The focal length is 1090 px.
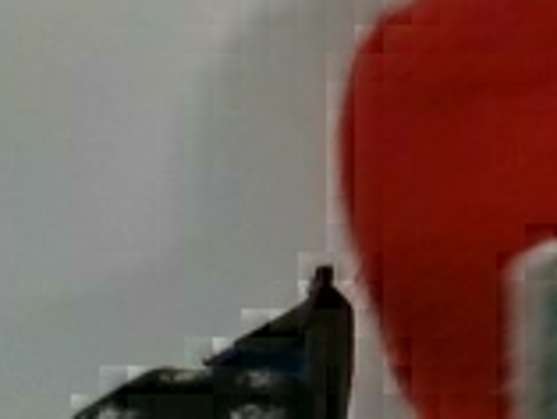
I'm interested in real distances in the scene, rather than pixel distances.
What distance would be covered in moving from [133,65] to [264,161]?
2.8 cm

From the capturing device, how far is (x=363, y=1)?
0.609 feet

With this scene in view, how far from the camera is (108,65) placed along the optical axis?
192 mm

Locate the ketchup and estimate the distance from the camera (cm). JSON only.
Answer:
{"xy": [541, 154], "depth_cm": 15.4}

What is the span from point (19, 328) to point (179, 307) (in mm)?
28

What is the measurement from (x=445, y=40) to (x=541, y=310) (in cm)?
4.2

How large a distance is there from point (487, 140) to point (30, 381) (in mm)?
94

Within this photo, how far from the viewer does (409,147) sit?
0.529 ft

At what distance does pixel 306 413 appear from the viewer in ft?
0.395

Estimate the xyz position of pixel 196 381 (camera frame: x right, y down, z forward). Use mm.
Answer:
(-9, 19, 128)

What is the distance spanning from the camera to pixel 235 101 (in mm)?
191

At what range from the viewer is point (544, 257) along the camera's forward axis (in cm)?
15.3

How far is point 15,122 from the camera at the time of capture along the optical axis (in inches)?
7.68

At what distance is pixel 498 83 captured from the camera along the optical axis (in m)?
0.157

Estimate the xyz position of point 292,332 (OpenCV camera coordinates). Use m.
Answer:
(0.002, 0.016, 0.142)
